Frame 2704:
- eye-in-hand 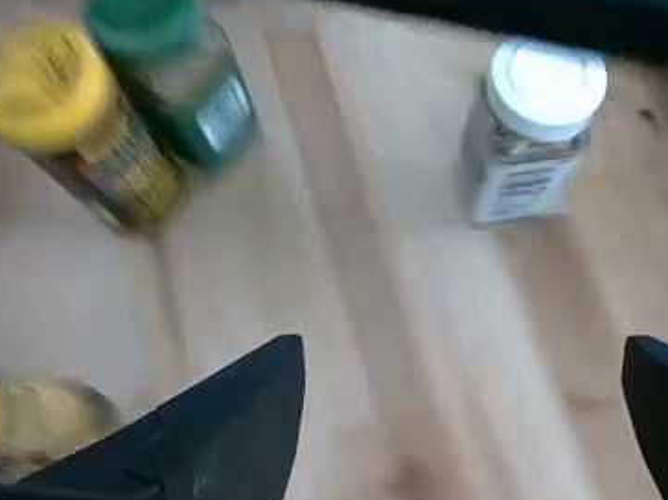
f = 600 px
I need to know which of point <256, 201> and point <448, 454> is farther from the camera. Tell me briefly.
Point <256, 201>.
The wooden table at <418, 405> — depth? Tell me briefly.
Maybe 289 millimeters.
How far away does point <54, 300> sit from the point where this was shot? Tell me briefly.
Somewhere near 321 millimeters.
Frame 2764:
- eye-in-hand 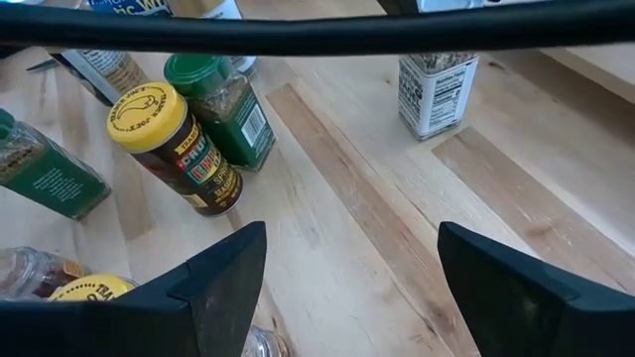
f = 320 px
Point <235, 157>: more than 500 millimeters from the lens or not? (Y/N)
N.
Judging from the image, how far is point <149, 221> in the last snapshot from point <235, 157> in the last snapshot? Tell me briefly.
Just about 101 millimeters.
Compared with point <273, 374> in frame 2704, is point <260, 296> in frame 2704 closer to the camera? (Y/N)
N.
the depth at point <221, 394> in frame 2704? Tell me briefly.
Looks like 82 millimeters.
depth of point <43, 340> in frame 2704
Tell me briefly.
Point <43, 340> in frame 2704 sits about 314 millimeters away.
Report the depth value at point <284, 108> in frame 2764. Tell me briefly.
332 millimeters or so.
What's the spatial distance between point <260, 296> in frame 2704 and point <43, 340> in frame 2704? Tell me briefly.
That's roughly 108 millimeters.
